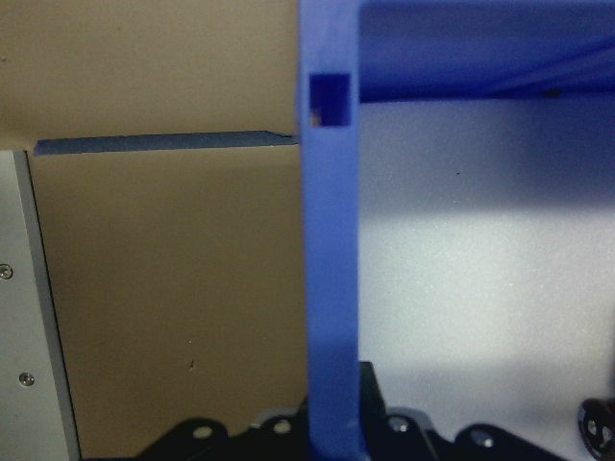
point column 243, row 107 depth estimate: 28.6 cm
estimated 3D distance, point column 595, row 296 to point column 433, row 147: 13.2 cm
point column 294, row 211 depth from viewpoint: 30.0 cm
